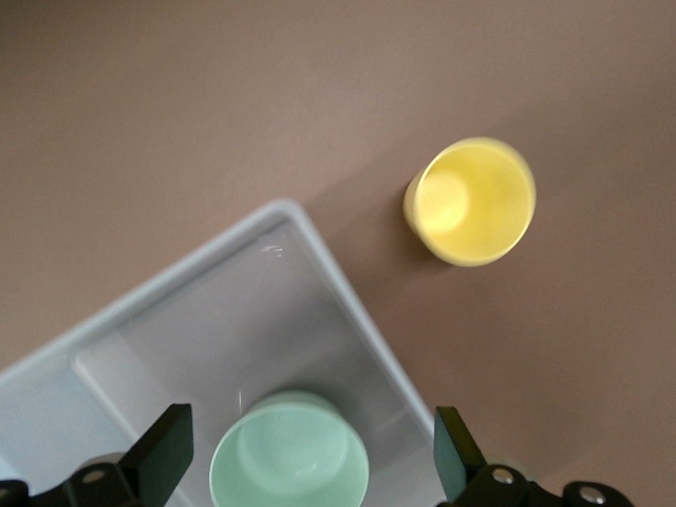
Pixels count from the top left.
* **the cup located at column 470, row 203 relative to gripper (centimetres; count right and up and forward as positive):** [+11.5, +9.2, +17.7]
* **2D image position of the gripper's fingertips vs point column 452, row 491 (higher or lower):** higher
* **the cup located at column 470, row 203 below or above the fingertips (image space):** above
